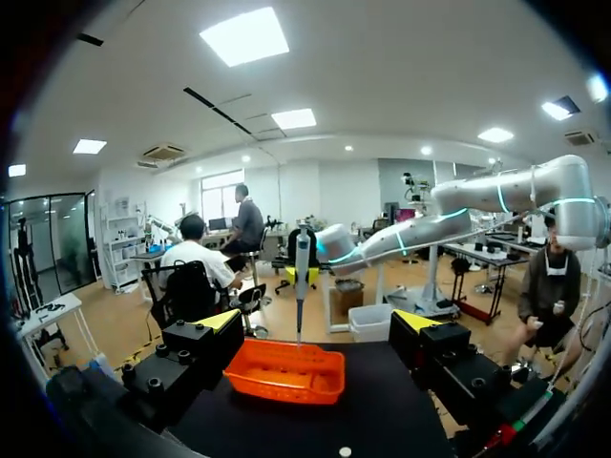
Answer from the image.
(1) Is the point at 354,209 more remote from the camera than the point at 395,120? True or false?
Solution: true
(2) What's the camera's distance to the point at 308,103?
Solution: 2.26 m
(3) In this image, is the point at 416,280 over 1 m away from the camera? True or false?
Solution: true
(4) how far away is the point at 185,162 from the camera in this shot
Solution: 3.59 m
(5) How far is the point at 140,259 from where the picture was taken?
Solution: 2.10 m
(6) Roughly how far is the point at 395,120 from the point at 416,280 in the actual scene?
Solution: 2.68 m
